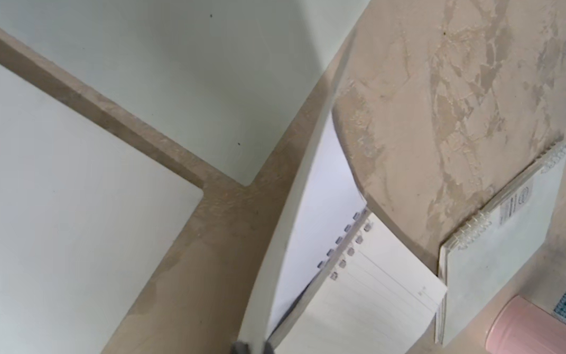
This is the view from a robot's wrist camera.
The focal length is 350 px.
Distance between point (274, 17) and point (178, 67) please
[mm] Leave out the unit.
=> 50
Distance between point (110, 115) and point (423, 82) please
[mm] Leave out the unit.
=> 200
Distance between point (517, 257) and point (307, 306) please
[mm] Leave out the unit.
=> 358
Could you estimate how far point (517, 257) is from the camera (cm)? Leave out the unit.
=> 47.5
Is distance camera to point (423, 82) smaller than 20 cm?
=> no
